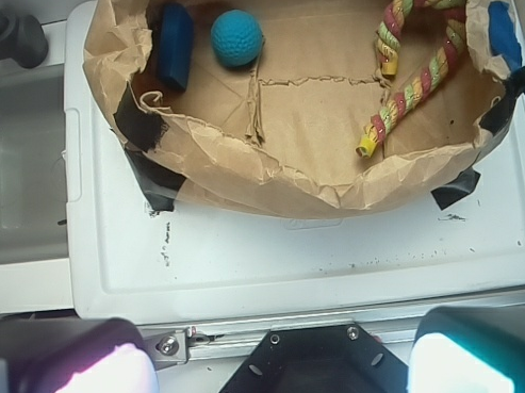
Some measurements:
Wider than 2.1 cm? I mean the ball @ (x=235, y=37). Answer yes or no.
Yes.
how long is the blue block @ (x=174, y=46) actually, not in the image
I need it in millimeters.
70
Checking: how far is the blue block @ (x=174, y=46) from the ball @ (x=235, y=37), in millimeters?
50
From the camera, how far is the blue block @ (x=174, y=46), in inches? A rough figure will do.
11
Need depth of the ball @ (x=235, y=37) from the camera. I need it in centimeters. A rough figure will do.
26
